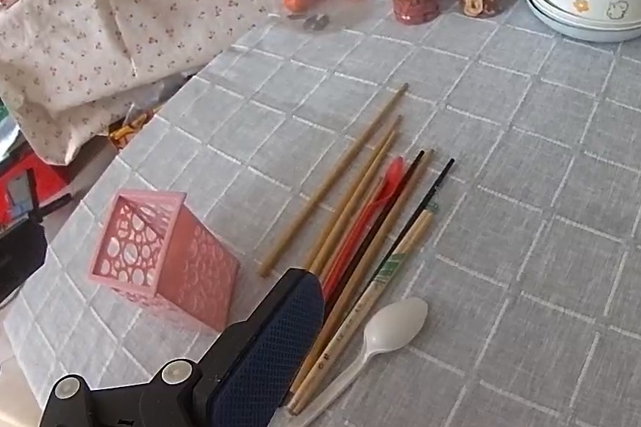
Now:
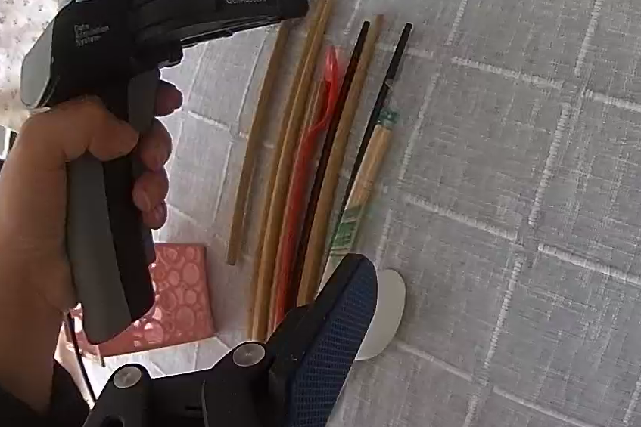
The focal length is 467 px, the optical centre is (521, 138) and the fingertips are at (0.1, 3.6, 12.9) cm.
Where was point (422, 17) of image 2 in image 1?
[460, 159]
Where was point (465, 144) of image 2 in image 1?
[480, 233]
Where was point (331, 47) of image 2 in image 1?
[395, 161]
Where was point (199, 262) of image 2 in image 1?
[228, 272]
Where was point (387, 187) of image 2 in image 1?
[423, 248]
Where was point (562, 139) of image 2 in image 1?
[540, 238]
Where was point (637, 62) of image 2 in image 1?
[586, 205]
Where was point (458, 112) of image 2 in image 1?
[478, 215]
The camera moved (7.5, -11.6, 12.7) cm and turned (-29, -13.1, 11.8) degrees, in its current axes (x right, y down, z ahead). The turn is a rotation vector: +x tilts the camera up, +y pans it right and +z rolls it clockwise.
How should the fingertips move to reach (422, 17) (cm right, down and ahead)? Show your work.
Match in image 1: (460, 159)
Lens distortion: small
Without the rotation = (460, 159) rotated by (29, 13.1, -11.8) degrees = (548, -91)
Parallax in x = 548 - 422 = 126 px
Pixels from centre = 548 - 521 = 27 px
Depth = (focal length × move right - pixels from centre × move ahead) / parallax = (467 × 7.5 - 27 × 12.7) / 126 = (3502.5 - 342.9) / 126 = 3159.6 / 126 = 25.1 cm
Right of the camera ≈ -5.5 cm
Down from the camera ≈ -6.8 cm
Offset = (right, down, depth) - fingertips = (-5.5, -6.8, 25.1) - (0.1, 3.6, 12.9) = (-5.6, -10.4, 12.2) cm
Between the fingers? no
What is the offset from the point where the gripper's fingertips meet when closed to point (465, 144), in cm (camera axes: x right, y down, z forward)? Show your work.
Match in image 1: (480, 233)
Lens distortion: small
Without the rotation = (480, 233) rotated by (29, 13.1, -11.8) degrees = (585, -14)
Parallax in y = -14 - 144 = -158 px
Pixels from centre = -14 - 138 = -152 px
Depth = (focal length × move down - pixels from centre × move ahead) / parallax = (467 × (-11.6) - (-152) × 12.7) / (-158) = (-5417.2 - (-1930.4)) / (-158) = -3486.8 / (-158) = 22.1 cm
Right of the camera = (x - centre x) × depth / focal length = (465 - 521) × 22.1 / 467 = -2.7 cm
Down from the camera = (y - centre y) × depth / focal length = (144 - 138) × 22.1 / 467 = 0.3 cm
Offset = (right, down, depth) - fingertips = (-2.7, 0.3, 22.1) - (0.1, 3.6, 12.9) = (-2.8, -3.3, 9.2) cm
Between the fingers? no
